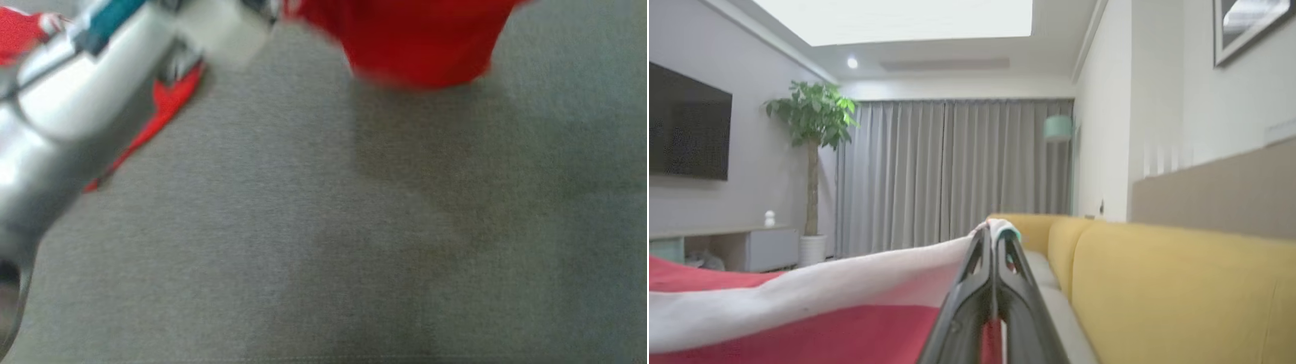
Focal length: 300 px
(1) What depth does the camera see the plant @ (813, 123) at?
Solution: ~3.16 metres
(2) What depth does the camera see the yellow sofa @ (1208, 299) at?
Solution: ~0.37 metres
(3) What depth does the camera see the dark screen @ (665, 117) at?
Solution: ~2.08 metres
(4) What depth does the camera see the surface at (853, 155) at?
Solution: ~4.02 metres
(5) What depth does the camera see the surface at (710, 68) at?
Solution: ~2.49 metres
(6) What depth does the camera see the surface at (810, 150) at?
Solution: ~3.29 metres
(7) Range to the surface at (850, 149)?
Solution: ~4.04 metres
